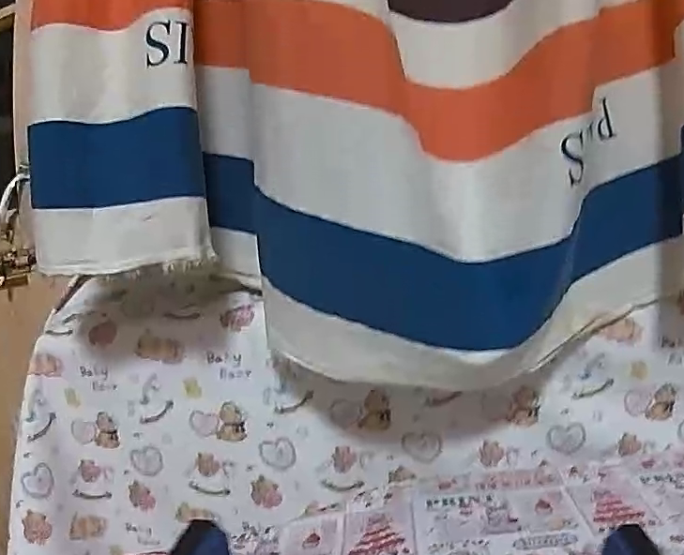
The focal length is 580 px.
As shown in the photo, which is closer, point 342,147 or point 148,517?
point 342,147

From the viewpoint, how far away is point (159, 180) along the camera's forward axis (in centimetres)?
38.7

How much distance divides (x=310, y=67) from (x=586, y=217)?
24.3 cm

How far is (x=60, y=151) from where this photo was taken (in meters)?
0.39

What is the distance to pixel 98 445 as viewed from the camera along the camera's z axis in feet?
1.67

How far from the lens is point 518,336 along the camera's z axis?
0.38m

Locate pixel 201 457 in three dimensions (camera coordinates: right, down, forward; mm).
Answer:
(-131, 159, 498)

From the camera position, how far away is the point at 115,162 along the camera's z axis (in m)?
0.39

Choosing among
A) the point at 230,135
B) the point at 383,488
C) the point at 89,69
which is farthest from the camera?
the point at 230,135

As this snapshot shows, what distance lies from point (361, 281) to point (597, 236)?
0.20 metres

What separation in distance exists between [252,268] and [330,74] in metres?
0.20

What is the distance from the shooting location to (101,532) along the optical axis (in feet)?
1.68

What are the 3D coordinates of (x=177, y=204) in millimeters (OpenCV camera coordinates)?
(-113, -52, 387)

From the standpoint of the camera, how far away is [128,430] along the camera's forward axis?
1.640ft

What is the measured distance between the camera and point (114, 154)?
39.0 centimetres

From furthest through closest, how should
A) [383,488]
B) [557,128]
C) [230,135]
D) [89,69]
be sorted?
[230,135], [383,488], [89,69], [557,128]

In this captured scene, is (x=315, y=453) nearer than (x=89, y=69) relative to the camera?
No

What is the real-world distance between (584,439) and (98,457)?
45.8 cm

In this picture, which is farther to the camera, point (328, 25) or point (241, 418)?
point (241, 418)

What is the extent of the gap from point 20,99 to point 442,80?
53.1 cm

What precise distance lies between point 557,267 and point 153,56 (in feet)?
1.05

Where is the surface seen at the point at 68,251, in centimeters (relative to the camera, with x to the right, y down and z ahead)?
(-20.0, -2.5, 39.1)

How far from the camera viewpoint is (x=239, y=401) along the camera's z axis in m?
0.49
